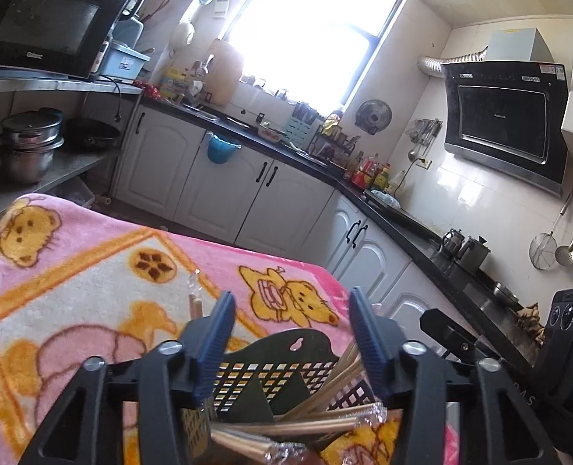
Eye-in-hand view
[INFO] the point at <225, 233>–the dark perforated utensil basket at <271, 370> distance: 1438 mm.
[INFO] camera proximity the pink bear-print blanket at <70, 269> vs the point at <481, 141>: The pink bear-print blanket at <70, 269>.
